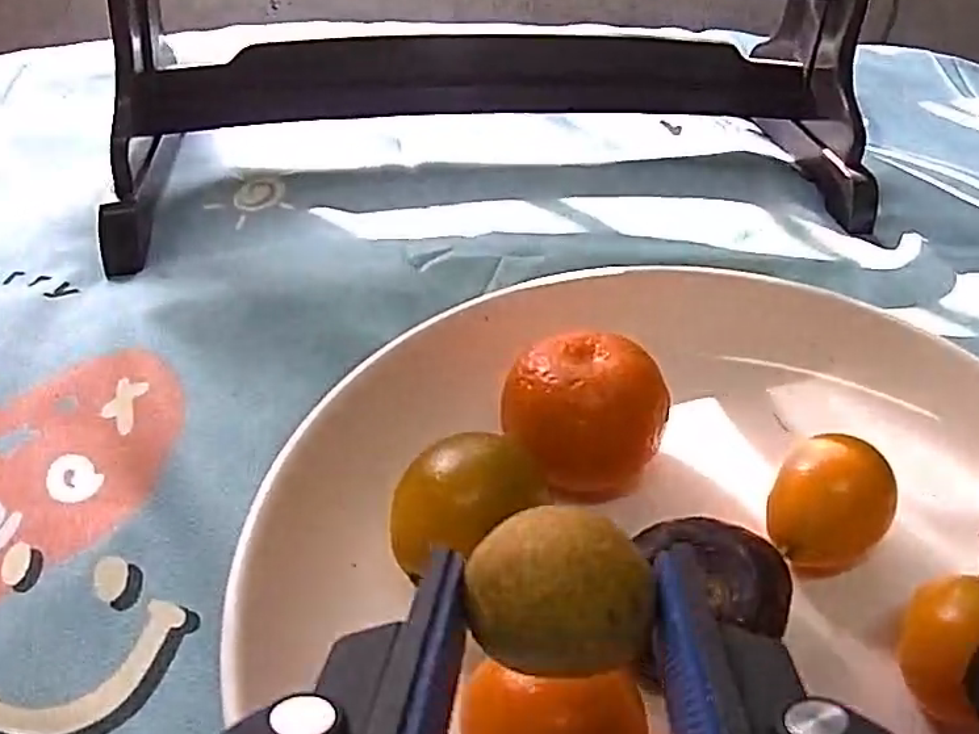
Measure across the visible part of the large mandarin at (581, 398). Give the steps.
Actual size ~ 4.5 cm
Edge pixels: (538, 341), (639, 475)
Apparent size = sqrt((639 - 538)**2 + (475 - 341)**2) = 168 px
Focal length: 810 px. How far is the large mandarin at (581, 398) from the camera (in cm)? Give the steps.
Depth = focal length * actual size / apparent size = 810 * 4.5 / 168 = 21.7 cm
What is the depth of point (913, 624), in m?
0.18
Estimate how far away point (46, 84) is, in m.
0.41
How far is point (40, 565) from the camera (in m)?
0.18
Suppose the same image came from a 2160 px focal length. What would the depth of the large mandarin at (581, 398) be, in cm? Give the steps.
Depth = focal length * actual size / apparent size = 2160 * 4.5 / 168 = 57.9 cm
